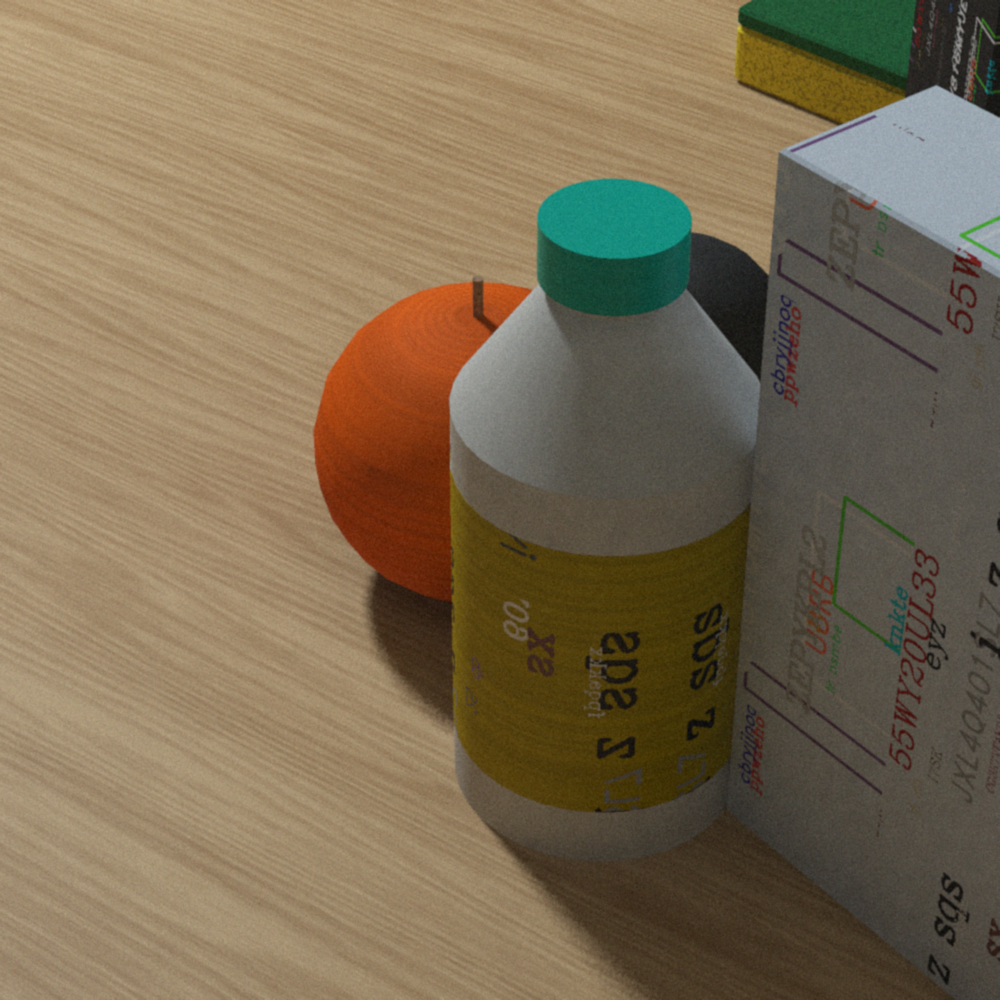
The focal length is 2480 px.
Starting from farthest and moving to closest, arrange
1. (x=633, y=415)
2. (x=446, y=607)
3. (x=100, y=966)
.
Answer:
1. (x=446, y=607)
2. (x=100, y=966)
3. (x=633, y=415)

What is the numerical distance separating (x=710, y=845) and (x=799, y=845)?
0.021 m

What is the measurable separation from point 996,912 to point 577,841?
96mm

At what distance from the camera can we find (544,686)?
0.514 metres

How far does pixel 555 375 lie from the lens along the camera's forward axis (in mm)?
483

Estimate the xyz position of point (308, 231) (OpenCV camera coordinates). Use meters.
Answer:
(-0.058, -0.081, 0.751)

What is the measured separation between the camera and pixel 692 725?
1.724 feet

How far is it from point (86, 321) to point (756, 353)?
201 mm

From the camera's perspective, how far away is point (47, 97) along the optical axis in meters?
0.818

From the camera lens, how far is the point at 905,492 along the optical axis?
46.0cm

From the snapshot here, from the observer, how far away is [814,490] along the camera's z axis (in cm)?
48.2

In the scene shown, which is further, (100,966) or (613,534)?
(100,966)

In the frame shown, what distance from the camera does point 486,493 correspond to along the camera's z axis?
495mm

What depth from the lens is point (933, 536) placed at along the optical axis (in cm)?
45.8

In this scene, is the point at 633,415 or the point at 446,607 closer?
the point at 633,415

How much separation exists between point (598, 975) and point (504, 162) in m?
0.339

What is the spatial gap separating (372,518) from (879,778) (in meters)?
0.141

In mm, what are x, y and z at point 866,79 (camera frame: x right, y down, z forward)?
(116, -134, 788)

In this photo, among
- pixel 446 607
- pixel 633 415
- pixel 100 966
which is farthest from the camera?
pixel 446 607

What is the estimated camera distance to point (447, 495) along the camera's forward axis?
1.856 feet

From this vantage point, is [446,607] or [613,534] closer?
[613,534]

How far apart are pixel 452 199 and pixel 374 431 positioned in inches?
8.29

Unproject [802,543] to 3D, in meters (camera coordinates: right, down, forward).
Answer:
(0.060, 0.009, 0.492)
